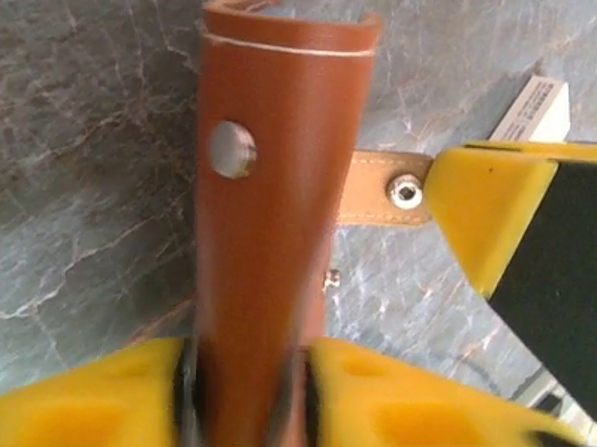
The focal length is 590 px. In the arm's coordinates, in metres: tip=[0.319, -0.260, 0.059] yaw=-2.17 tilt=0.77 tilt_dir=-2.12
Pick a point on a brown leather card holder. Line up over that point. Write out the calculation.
Brown leather card holder: at (282, 177)
Spot straight below the gripper: (244, 365)
Offset right in the picture ~ 0.000 m
Offset up in the picture ~ 0.036 m
Picture right, in the arm's axes = (cos(yaw), sin(yaw)) = (cos(-2.17), sin(-2.17)) = (-0.564, -0.826)
Picture up, in the arm's axes = (-sin(yaw), cos(yaw)) = (0.826, -0.564)
Move = offset right * picture right + offset up * picture up = 0.000 * (-0.564, -0.826) + 0.036 * (0.826, -0.564) = (0.030, -0.020) m
New position = tip + move = (0.319, -0.260) + (0.030, -0.020) = (0.349, -0.280) m
Distance to move = sqrt(0.030**2 + (-0.020)**2) = 0.036 m
Lined up before moving (within 0.02 m)? 0.036 >= 0.02, so no
